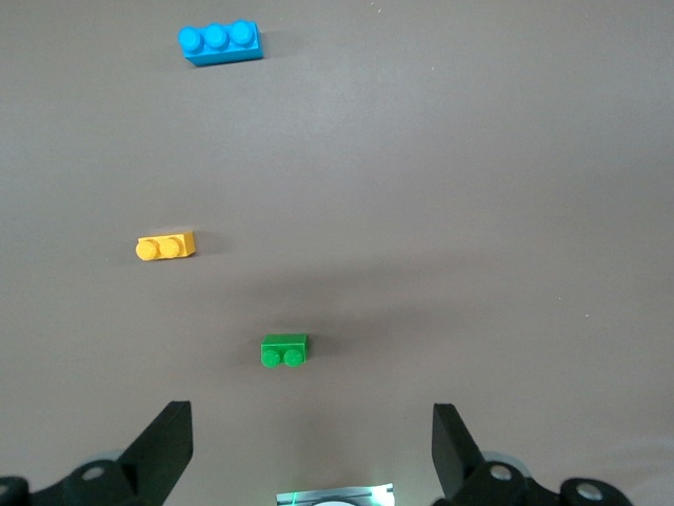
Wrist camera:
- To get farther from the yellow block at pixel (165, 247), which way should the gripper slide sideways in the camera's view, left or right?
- Right
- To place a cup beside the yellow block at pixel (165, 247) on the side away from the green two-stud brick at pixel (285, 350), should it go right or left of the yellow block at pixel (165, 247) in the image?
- Left
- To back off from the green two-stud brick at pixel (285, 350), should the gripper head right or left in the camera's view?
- Right
